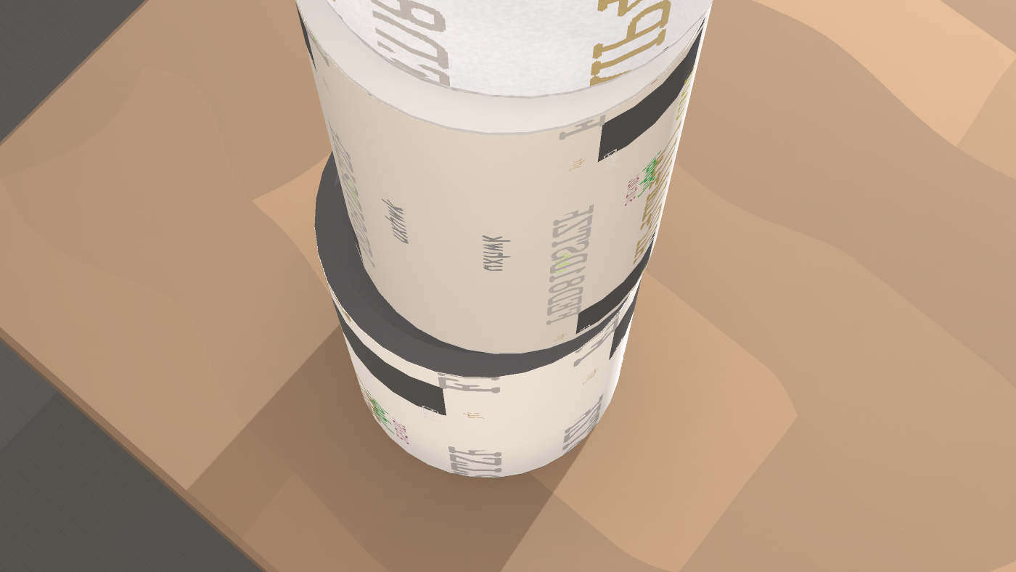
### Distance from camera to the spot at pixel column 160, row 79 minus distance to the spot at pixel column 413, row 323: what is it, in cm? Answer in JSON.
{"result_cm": 14.6}

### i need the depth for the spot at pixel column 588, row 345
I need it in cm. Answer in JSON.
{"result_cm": 36.9}

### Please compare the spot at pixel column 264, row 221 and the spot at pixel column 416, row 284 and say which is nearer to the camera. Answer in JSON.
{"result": "spot at pixel column 416, row 284"}

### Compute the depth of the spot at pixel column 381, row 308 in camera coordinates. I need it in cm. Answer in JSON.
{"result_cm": 36.2}

